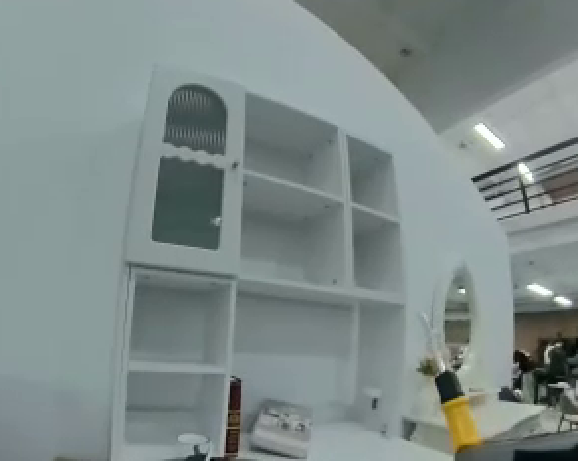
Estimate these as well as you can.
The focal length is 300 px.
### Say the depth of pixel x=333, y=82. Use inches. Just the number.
69.7

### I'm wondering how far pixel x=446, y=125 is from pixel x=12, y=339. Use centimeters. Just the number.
533.2

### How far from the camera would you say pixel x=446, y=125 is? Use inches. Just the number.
176.4

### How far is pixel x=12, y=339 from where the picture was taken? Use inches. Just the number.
24.6

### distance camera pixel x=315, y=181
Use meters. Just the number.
1.302

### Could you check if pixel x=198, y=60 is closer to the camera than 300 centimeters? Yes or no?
Yes.

